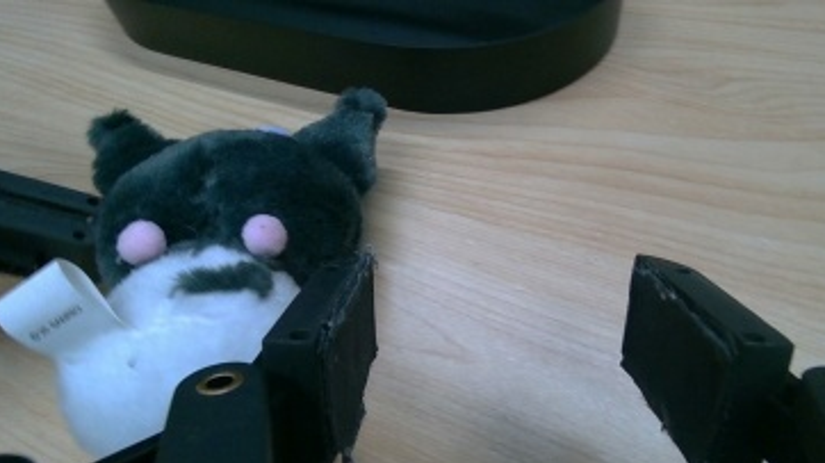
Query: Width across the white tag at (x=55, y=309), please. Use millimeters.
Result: 16mm
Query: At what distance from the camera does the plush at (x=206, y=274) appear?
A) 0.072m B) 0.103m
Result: B) 0.103m
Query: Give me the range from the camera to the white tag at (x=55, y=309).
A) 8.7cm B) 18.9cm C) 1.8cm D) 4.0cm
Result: A) 8.7cm
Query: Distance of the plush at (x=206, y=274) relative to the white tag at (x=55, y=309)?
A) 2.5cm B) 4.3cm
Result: A) 2.5cm
